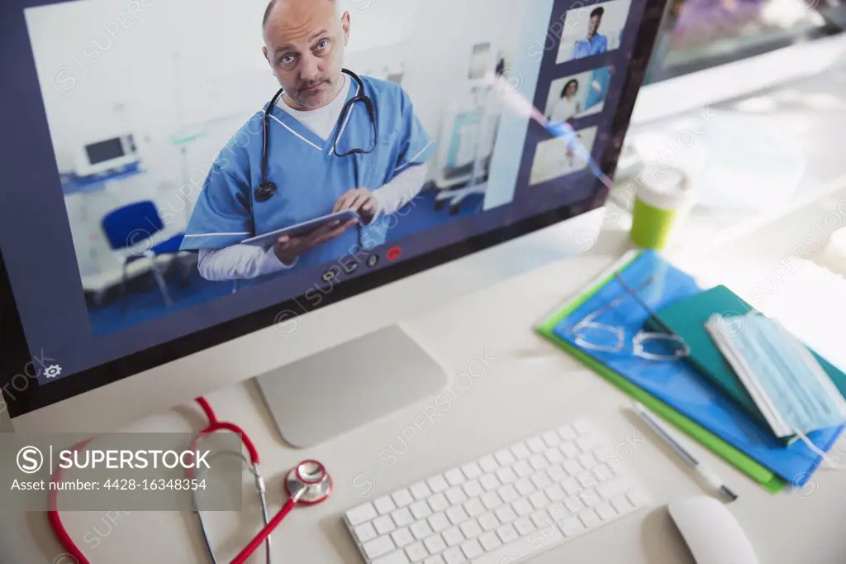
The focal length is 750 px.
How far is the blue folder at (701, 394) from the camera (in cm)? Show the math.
Edges: (592, 286), (835, 441)
True size across the line of sight ≈ 30.6 cm
Size in pixels = √((835 - 592)² + (441 - 286)²) = 288 px
Distance = focal length · true size / size in pixels = 750 · 30.6 / 288 = 79.7 cm
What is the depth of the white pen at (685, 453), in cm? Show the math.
Edges: (634, 404), (733, 500)
True size across the line of sight ≈ 13.4 cm
Size in pixels = √((733 - 634)² + (500 - 404)²) = 138 px
Distance = focal length · true size / size in pixels = 750 · 13.4 / 138 = 72.8 cm
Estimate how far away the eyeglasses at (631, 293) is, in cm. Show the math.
Edges: (575, 341), (685, 342)
True size across the line of sight ≈ 12.3 cm
Size in pixels = √((685 - 575)² + (342 - 341)²) = 110 px
Distance = focal length · true size / size in pixels = 750 · 12.3 / 110 = 83.9 cm
